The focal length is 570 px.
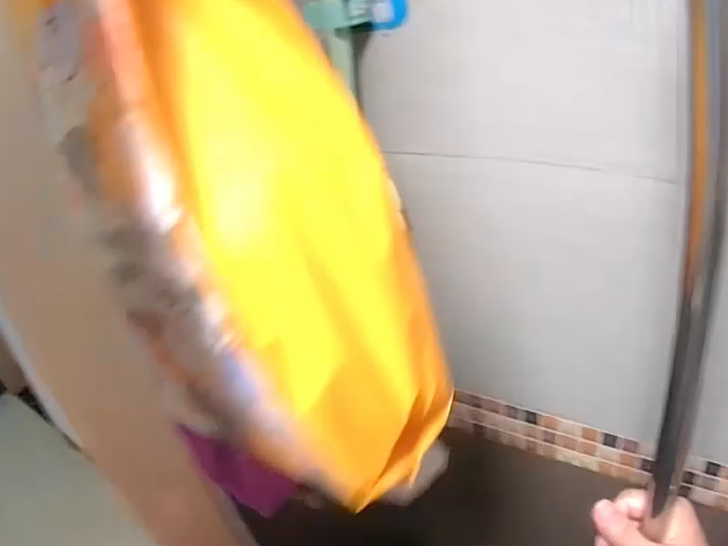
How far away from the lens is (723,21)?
179mm

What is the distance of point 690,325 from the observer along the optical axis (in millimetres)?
247

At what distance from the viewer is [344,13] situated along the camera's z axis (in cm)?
48.0

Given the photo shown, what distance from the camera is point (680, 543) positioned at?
306 mm

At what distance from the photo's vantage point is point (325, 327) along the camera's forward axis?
22.1cm

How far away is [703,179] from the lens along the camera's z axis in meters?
0.21

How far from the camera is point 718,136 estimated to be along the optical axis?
0.20 m

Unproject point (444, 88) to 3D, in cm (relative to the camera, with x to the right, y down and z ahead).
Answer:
(7.3, -17.9, 52.5)

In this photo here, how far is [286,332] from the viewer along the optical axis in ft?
0.69

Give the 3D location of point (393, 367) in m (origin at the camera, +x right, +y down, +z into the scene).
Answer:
(0.013, 0.042, 0.249)

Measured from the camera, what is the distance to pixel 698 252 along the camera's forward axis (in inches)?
9.01
